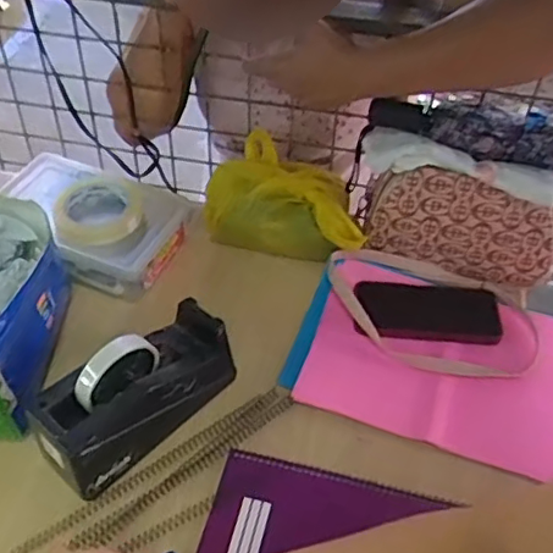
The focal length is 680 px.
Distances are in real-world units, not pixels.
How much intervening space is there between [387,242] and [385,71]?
0.718 ft

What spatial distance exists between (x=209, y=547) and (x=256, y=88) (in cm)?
56.6

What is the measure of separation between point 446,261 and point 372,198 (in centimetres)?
12.4

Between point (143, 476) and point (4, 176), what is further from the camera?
point (4, 176)

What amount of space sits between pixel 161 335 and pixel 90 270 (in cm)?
15.9

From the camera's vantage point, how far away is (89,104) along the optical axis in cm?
95.6

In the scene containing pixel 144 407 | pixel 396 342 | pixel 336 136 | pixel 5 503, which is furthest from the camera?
pixel 336 136

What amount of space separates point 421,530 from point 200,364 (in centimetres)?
31.4

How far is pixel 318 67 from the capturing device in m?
0.781

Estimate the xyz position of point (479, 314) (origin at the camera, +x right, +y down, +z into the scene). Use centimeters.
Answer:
(24.3, 4.5, 82.4)

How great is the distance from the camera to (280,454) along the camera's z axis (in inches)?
27.50

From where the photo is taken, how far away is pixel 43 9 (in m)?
0.832

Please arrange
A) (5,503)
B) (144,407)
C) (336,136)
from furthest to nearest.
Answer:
(336,136), (5,503), (144,407)

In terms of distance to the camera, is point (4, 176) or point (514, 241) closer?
point (514, 241)

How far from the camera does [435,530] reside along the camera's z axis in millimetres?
446

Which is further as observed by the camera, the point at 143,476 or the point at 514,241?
the point at 514,241

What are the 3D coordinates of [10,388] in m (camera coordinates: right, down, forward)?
(-0.258, 0.109, 0.657)

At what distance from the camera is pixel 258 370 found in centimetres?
104.8

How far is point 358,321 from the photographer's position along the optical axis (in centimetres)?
81.5

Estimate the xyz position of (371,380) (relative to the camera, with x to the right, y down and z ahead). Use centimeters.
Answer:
(10.7, 11.7, 77.3)

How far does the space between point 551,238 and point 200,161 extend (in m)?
0.487

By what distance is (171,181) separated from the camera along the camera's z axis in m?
1.008

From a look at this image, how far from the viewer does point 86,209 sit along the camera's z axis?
0.923 metres
